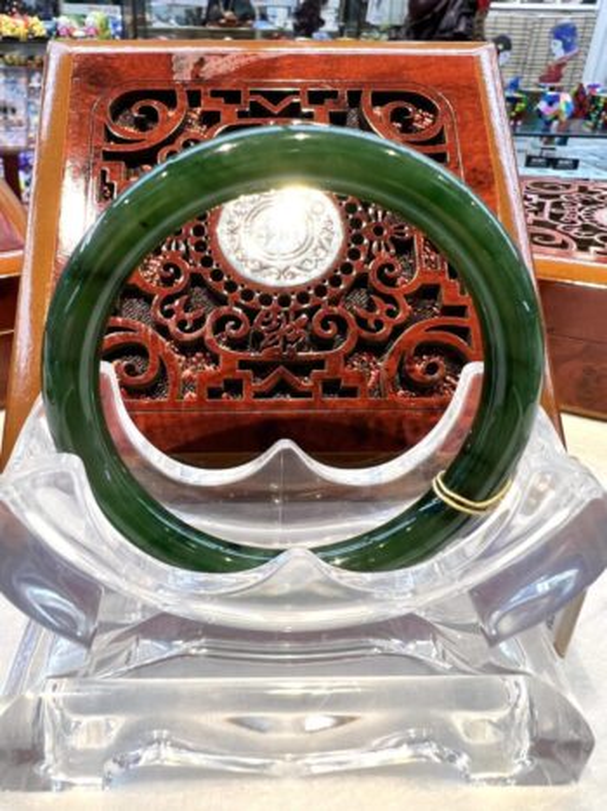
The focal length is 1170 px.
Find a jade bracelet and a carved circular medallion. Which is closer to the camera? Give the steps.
Jade bracelet: at (328, 174), depth ≈ 18.0 cm
Carved circular medallion: at (281, 235), depth ≈ 23.7 cm
Depths: 18.0 < 23.7
Closer to the camera: jade bracelet
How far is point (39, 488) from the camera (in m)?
0.184
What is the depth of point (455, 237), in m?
0.183
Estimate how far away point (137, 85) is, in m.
0.243
